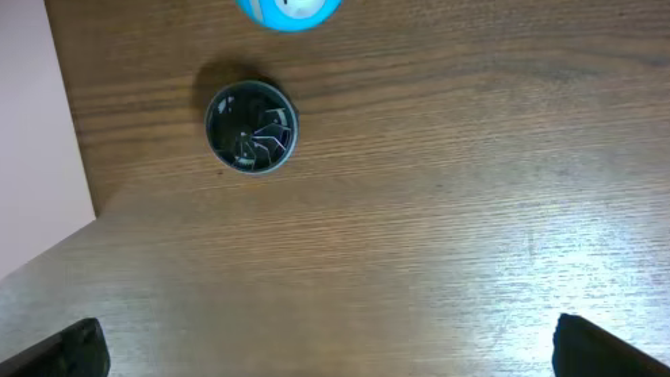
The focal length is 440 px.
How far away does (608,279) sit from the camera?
28.7 centimetres

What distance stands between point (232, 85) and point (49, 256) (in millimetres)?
187

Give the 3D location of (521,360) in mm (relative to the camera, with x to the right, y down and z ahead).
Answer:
(128, 118, 308)

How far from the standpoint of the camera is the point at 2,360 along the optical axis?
0.326 m

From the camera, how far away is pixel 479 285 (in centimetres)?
29.2

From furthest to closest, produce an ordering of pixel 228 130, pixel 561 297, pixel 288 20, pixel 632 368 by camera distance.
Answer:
1. pixel 561 297
2. pixel 228 130
3. pixel 288 20
4. pixel 632 368

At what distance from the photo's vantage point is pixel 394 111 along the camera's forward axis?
0.260 metres

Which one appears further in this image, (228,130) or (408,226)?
(408,226)

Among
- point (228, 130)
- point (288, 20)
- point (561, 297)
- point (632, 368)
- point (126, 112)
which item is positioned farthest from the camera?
point (561, 297)

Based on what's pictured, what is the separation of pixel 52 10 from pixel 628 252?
381 mm

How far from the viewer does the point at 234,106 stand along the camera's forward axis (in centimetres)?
24.0

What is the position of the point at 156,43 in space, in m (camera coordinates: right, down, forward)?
(-0.106, -0.086, 0.253)

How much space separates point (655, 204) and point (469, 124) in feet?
0.411

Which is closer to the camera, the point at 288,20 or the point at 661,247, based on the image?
the point at 288,20

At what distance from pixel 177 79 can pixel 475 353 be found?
26.7 cm

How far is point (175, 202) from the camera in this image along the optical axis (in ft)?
0.925

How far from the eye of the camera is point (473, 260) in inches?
11.28

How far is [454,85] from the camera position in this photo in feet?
0.836

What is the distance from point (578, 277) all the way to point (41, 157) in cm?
33.3

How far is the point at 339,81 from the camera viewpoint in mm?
256

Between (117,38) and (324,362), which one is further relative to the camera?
(324,362)

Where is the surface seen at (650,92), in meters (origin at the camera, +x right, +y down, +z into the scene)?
(0.178, -0.054, 0.252)

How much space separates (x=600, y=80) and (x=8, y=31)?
320mm
